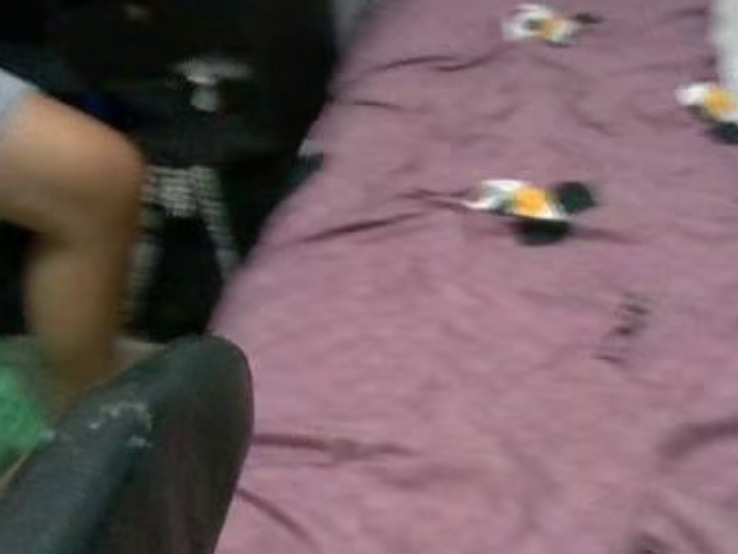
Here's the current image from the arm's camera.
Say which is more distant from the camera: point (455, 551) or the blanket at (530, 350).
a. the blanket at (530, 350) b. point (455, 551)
a

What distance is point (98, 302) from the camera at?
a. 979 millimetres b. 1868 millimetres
a

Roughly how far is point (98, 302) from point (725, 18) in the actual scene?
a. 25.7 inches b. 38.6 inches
b

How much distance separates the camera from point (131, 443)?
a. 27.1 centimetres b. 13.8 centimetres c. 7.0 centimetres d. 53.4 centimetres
c

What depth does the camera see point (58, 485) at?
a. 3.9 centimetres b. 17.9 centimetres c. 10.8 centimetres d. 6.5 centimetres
d

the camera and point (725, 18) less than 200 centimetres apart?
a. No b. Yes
b

